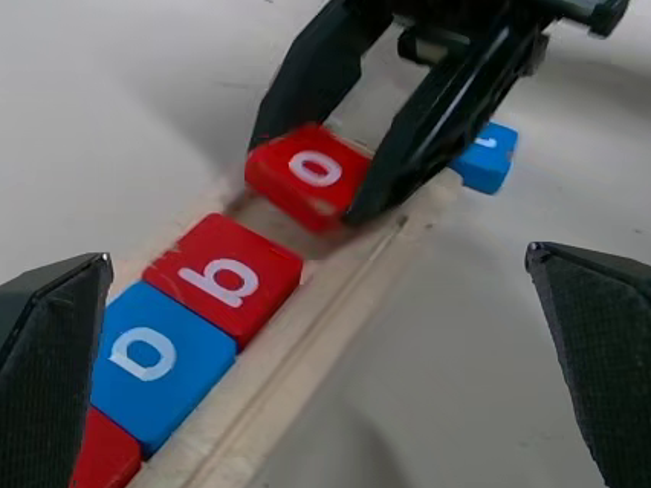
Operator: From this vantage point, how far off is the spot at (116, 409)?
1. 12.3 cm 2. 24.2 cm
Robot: 1
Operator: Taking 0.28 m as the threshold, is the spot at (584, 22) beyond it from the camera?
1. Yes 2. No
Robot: 2
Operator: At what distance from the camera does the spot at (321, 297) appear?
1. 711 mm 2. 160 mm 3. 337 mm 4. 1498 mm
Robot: 2
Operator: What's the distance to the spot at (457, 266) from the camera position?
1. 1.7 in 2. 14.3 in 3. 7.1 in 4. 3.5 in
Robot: 3
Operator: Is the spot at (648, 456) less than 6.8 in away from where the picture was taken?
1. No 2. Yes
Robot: 2
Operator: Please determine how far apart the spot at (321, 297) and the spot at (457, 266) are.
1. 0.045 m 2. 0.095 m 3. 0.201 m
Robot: 1
